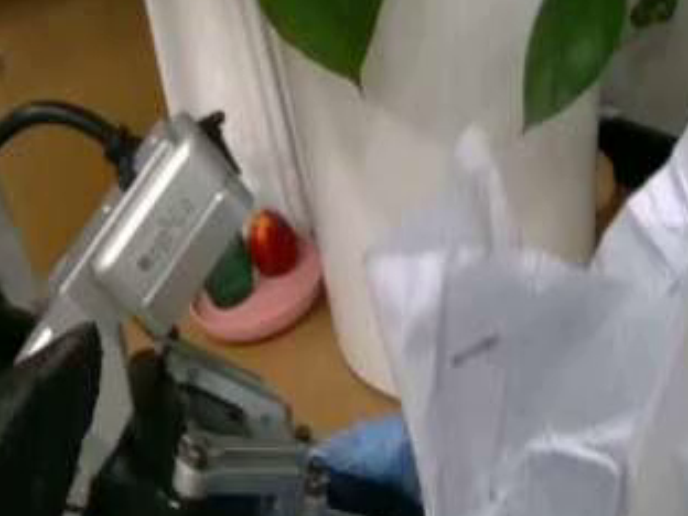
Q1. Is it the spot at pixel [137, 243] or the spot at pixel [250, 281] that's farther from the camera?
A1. The spot at pixel [250, 281].

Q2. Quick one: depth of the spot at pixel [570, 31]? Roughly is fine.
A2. 506 millimeters.

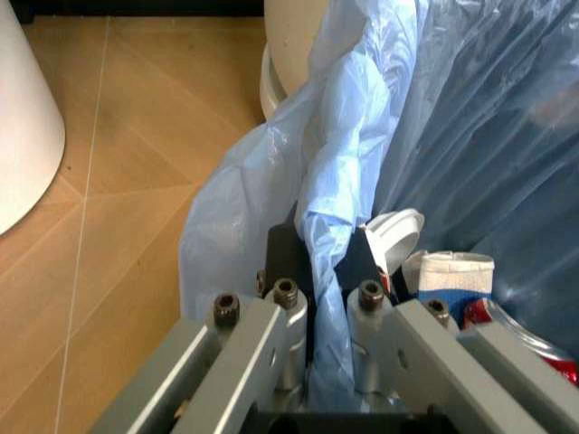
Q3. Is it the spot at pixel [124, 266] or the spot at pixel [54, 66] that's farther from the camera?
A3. The spot at pixel [54, 66].

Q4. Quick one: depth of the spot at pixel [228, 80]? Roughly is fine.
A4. 709 millimeters.

